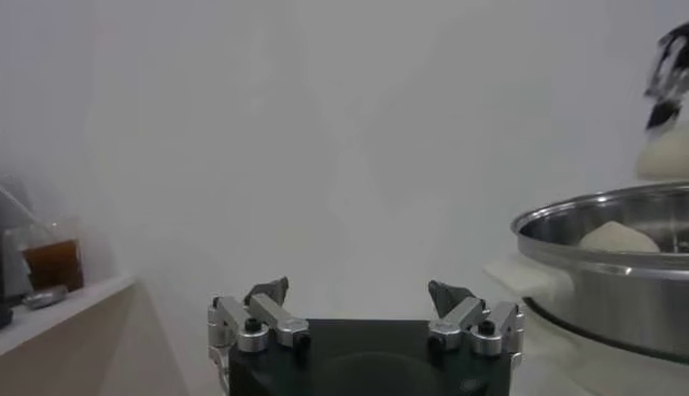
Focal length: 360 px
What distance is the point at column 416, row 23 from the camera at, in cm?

61.8 cm

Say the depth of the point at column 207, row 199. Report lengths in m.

0.641 m

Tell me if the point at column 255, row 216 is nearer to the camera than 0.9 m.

yes

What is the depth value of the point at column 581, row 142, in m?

0.646 m

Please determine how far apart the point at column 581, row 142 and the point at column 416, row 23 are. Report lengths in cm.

37.3 cm

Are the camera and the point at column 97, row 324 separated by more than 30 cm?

yes

